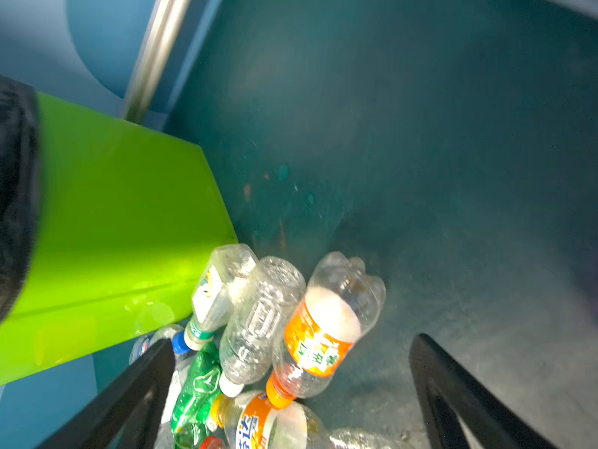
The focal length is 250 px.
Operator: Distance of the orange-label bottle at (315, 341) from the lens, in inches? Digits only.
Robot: 8.4
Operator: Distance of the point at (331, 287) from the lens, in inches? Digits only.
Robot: 8.2
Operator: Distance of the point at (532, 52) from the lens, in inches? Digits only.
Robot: 7.0
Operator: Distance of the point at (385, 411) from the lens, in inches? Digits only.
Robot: 9.4
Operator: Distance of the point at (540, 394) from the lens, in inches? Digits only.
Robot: 7.1
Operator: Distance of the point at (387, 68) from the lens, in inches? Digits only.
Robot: 9.3
